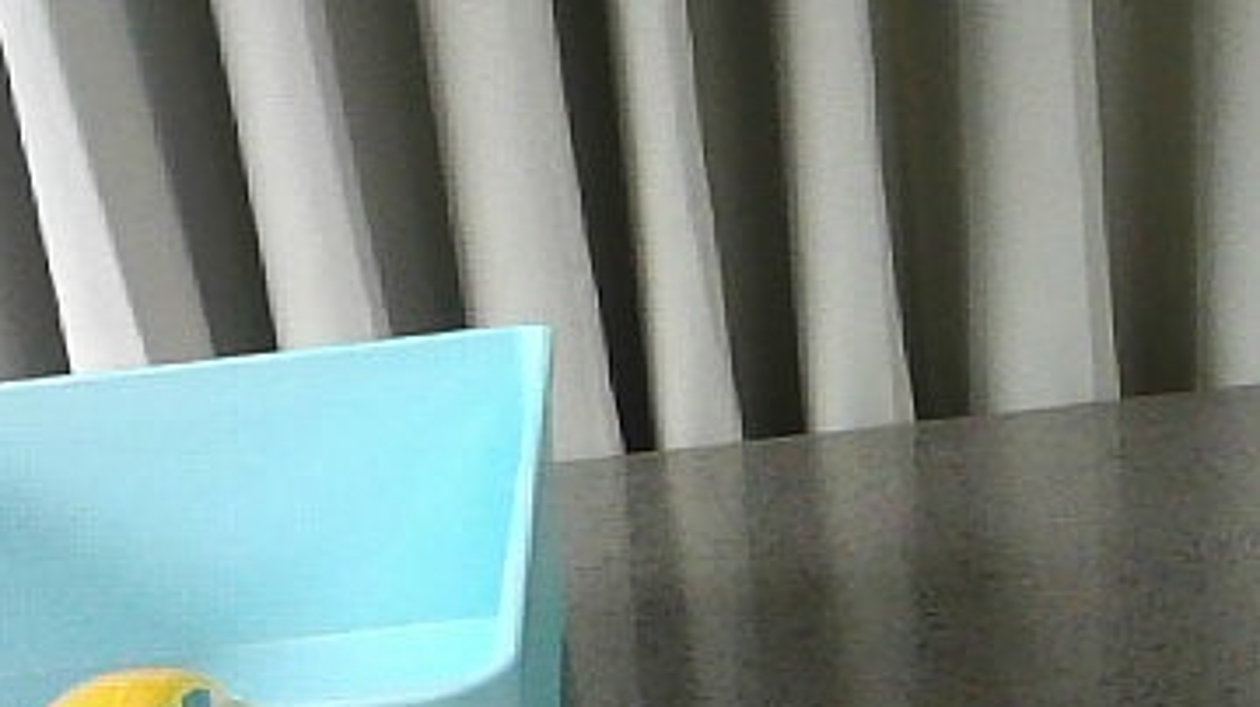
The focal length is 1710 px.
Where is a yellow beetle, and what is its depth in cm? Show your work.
Pixel: (152, 691)
Endpoints: (52, 703), (222, 686)
Apparent size = √((222 − 52)² + (703 − 686)²) = 171 px
True size ≈ 4.2 cm
Distance = focal length × true size / apparent size = 1710 × 4.2 / 171 = 42.0 cm
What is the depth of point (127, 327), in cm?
75.6
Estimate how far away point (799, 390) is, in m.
0.799
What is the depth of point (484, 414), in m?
0.570
